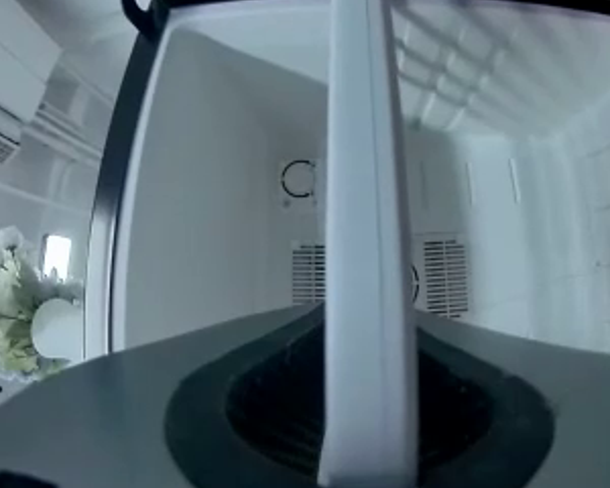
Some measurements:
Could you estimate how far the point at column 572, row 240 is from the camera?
about 29.4 centimetres
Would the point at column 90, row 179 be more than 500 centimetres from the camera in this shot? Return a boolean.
false
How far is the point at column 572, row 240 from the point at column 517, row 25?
about 28.0 centimetres
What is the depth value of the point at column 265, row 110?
about 27.5 centimetres
